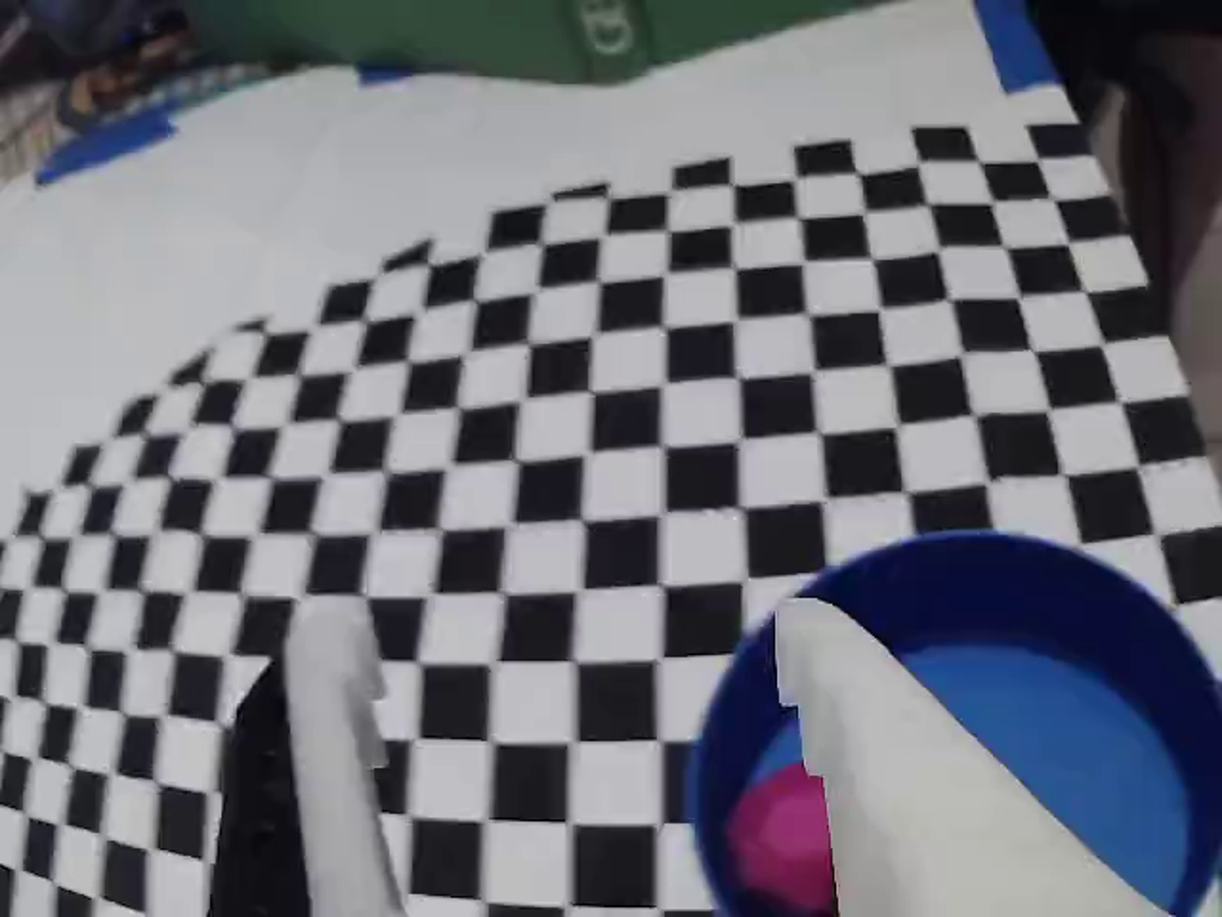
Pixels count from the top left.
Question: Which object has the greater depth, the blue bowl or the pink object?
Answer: Farther: the blue bowl

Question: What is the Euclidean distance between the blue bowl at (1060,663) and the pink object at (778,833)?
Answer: Roughly 0.078 m in a straight line.

